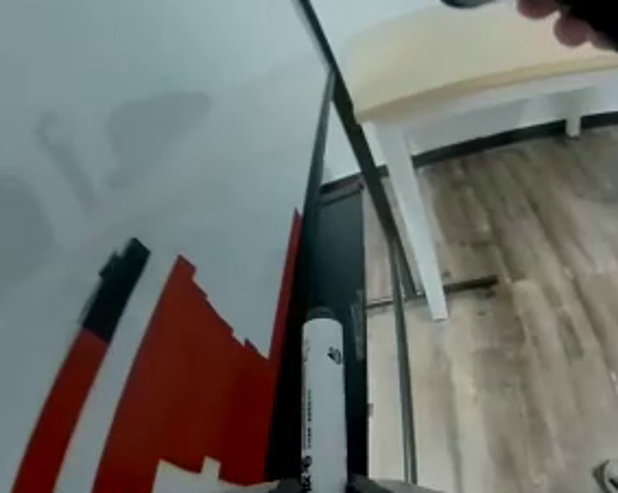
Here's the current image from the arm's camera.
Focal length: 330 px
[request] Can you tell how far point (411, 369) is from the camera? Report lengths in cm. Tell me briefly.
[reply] About 99.7 cm.
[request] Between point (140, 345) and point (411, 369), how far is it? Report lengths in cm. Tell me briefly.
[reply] Looks like 104.9 cm.
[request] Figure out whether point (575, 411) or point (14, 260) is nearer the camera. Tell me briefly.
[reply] Point (14, 260).
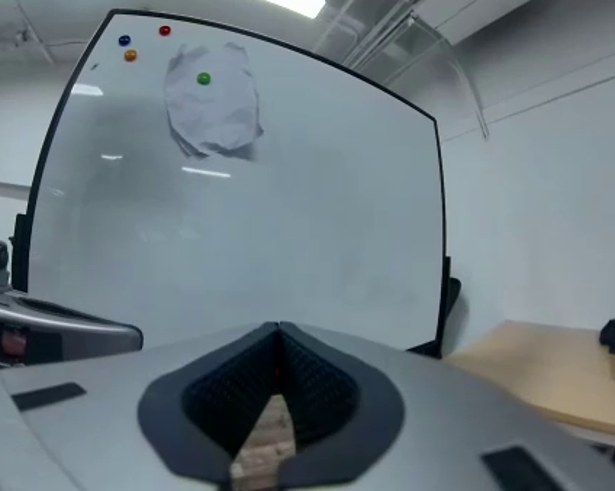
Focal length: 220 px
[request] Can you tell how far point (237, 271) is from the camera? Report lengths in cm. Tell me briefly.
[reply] About 43.9 cm.
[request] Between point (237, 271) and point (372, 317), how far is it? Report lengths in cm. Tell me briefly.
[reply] Looks like 40.1 cm.
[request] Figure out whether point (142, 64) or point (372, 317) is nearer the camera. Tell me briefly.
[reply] Point (142, 64).
